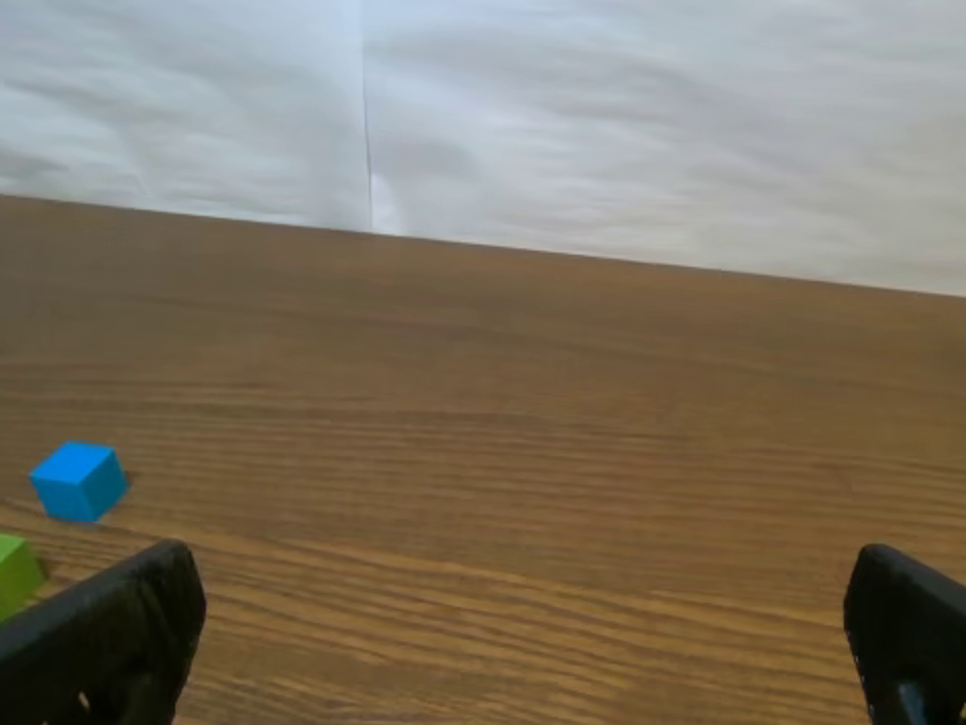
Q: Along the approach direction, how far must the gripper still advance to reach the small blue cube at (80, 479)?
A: 17.6 centimeters
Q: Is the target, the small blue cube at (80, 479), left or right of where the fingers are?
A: left
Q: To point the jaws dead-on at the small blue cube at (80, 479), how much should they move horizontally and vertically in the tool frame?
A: left by 21.4 centimeters, then down by 12.0 centimeters
